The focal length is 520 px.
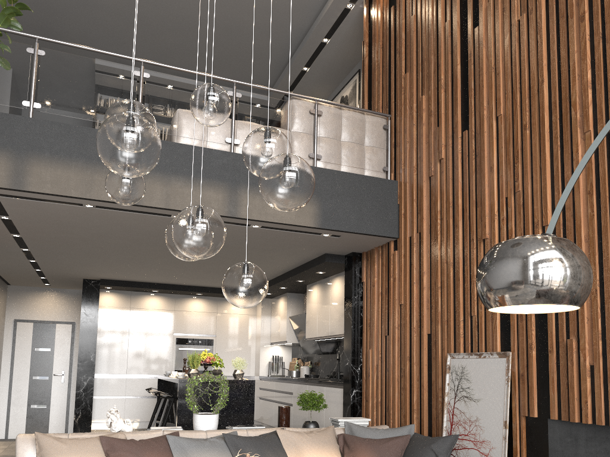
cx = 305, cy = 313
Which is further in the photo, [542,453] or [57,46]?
[57,46]

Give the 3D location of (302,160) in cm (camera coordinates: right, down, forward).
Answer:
(-1, -63, 213)

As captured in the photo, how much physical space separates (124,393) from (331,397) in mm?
4053

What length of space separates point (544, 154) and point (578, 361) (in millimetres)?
1421

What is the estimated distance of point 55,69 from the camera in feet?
14.2

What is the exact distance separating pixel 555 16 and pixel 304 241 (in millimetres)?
2918

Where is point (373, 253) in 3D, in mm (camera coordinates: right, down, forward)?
(759, -657, 5753)

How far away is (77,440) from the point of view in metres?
3.52

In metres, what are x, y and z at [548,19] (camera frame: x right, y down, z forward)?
(1.70, -2.05, 3.65)

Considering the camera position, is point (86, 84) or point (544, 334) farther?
point (86, 84)

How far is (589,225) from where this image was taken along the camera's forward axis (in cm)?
322

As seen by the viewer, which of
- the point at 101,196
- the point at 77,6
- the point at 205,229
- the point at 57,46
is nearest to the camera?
the point at 205,229

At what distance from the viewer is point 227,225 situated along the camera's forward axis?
196 inches

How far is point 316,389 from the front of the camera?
6801 millimetres

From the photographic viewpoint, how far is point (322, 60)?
7.55 m

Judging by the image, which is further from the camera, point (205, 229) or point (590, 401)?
point (590, 401)

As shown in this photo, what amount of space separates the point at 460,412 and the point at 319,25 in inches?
210

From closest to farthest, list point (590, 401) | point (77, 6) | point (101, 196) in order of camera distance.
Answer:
point (590, 401) < point (101, 196) < point (77, 6)

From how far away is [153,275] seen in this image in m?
7.87

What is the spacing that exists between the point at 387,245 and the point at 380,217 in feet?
1.21

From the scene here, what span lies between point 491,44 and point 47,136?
11.9 ft

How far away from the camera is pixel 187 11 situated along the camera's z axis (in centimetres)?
686

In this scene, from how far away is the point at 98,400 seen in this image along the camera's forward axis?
8506 millimetres
